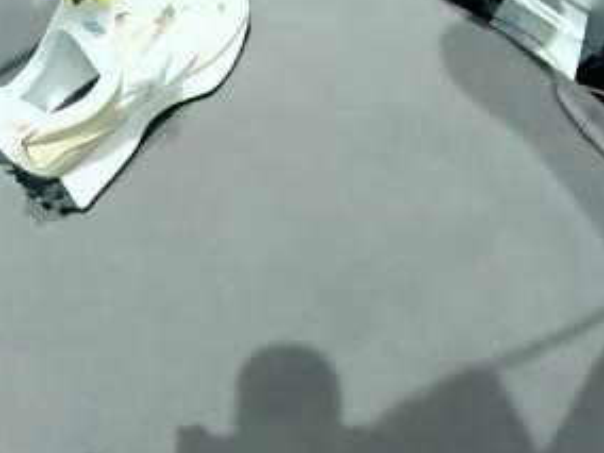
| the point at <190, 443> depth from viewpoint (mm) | 272 |
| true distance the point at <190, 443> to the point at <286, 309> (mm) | 116 |
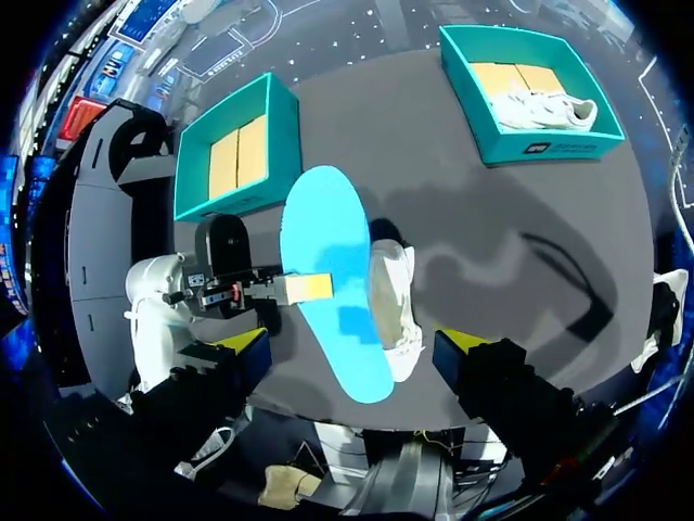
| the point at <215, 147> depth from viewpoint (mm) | 629 |
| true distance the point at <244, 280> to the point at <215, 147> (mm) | 676 |
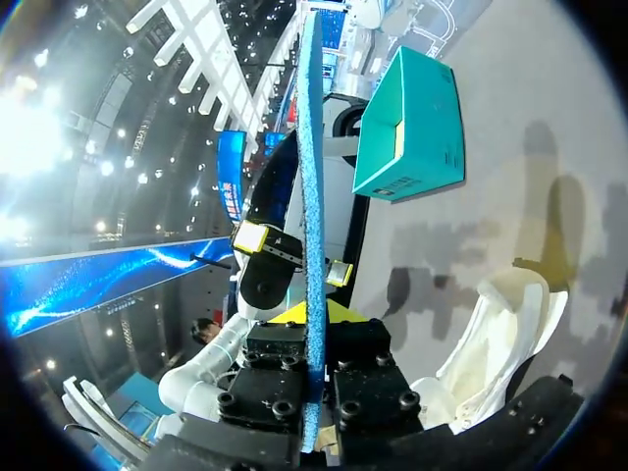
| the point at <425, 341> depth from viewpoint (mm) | 326 |
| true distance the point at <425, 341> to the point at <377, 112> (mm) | 673 |
